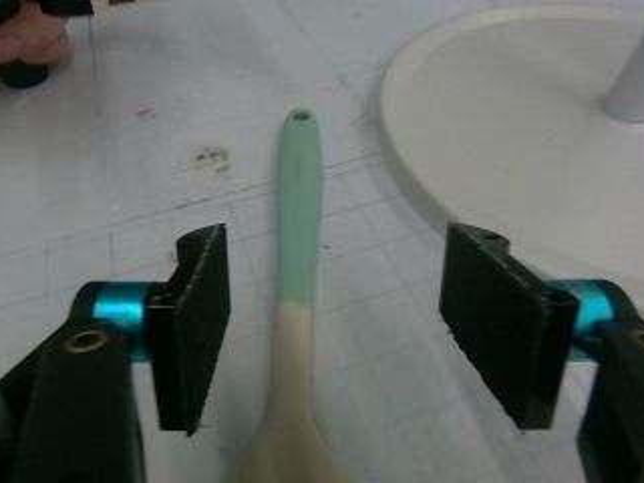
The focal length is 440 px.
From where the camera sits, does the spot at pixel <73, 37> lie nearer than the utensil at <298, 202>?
no
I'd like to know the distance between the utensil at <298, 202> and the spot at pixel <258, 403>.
7.5 cm
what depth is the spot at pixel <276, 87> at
22.5 cm
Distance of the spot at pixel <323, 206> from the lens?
17.1 cm
